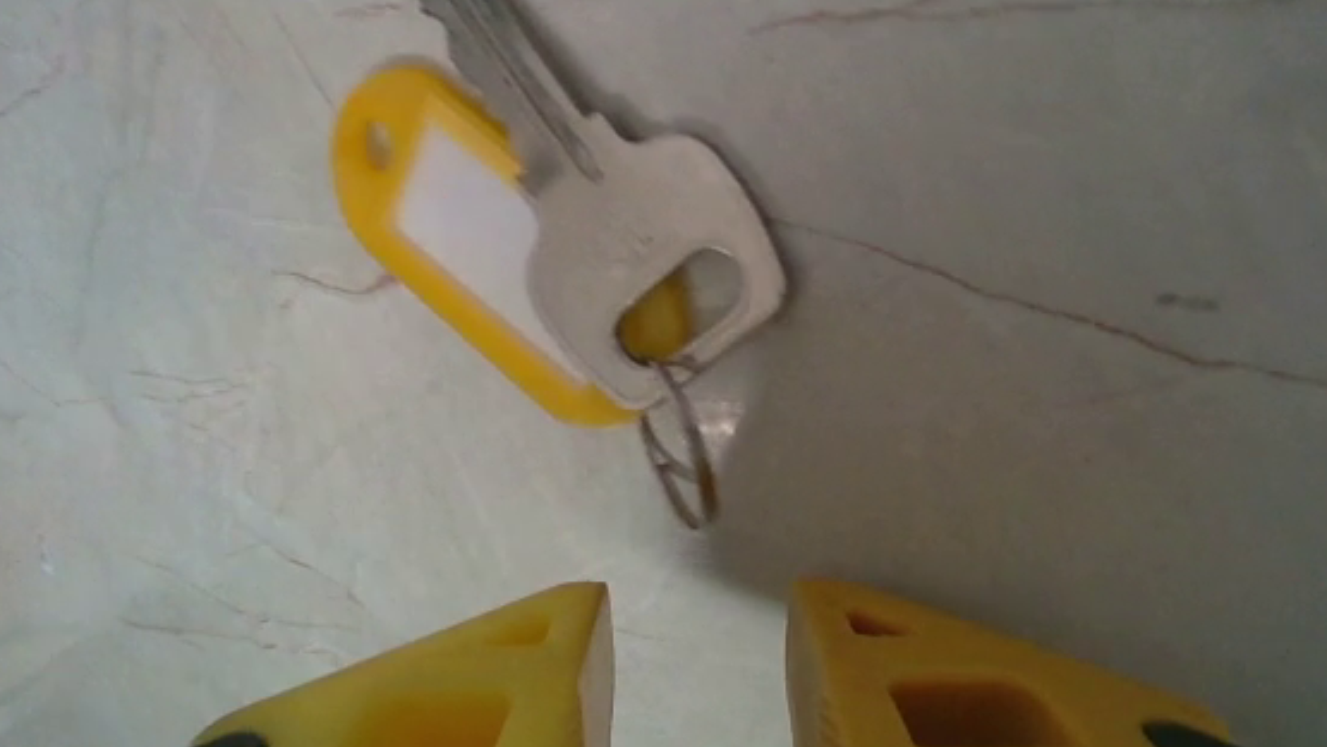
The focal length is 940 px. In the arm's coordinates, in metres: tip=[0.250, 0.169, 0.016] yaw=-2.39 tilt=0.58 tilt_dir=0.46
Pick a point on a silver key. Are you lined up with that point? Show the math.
Silver key: pixel (626, 209)
Where the gripper would land: (730, 597)
Gap right in the picture ~ -0.010 m
Gap up in the picture ~ 0.041 m
Picture right, in the arm's axes = (cos(yaw), sin(yaw)) = (cos(-2.39), sin(-2.39)) = (-0.731, -0.683)
Picture up, in the arm's axes = (-sin(yaw), cos(yaw)) = (0.683, -0.731)
Move = gap right * picture right + gap up * picture up = -0.010 * (-0.731, -0.683) + 0.041 * (0.683, -0.731) = (0.035, -0.023) m
Goal = tip + move = (0.250, 0.169) + (0.035, -0.023) = (0.285, 0.146) m
Length of the move = sqrt(0.035**2 + (-0.023)**2) = 0.042 m
Lined up (within 0.02 m)? 0.042 >= 0.02, so no
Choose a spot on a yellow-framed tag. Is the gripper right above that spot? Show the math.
Yellow-framed tag: pixel (422, 166)
Where the gripper would land: (730, 597)
Gap right in the picture ~ -0.037 m
Gap up in the picture ~ 0.042 m
Picture right, in the arm's axes = (cos(yaw), sin(yaw)) = (cos(-2.39), sin(-2.39)) = (-0.731, -0.683)
Picture up, in the arm's axes = (-sin(yaw), cos(yaw)) = (0.683, -0.731)
Move = gap right * picture right + gap up * picture up = -0.037 * (-0.731, -0.683) + 0.042 * (0.683, -0.731) = (0.056, -0.005) m
Goal = tip + move = (0.250, 0.169) + (0.056, -0.005) = (0.306, 0.164) m
Length of the move = sqrt(0.056**2 + (-0.005)**2) = 0.056 m
Lined up (within 0.02 m)? 0.056 >= 0.02, so no
